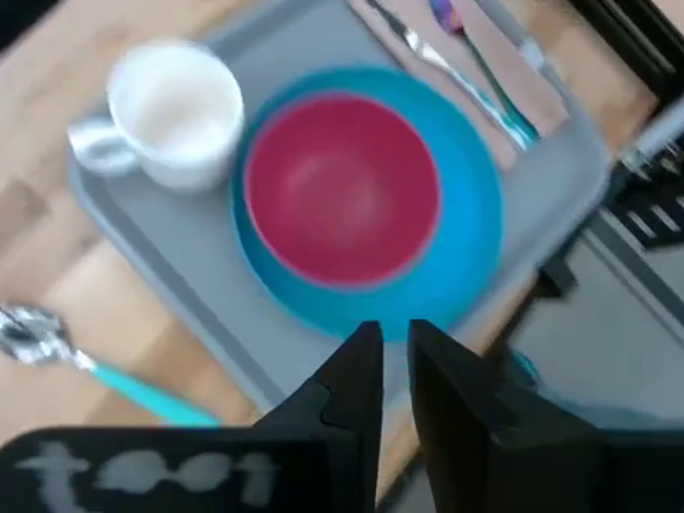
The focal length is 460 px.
Compute the depth of point (218, 198) in camera coordinates. Use millimeters. No need to be exact.
406
For the log: distance between point (519, 146) and point (205, 345)? Use millimeters. No need to be exact.
370
Is point (643, 335) in excess of 4000 mm from the lens?
no
Depth reading at point (57, 374)? Use millimeters. No need to be exact.
361
How far off is point (218, 198) from point (643, 335)? Use millimeters. No need to be exact.
1605
Please determine whether point (677, 399) is closer to the camera than point (519, 146).
no
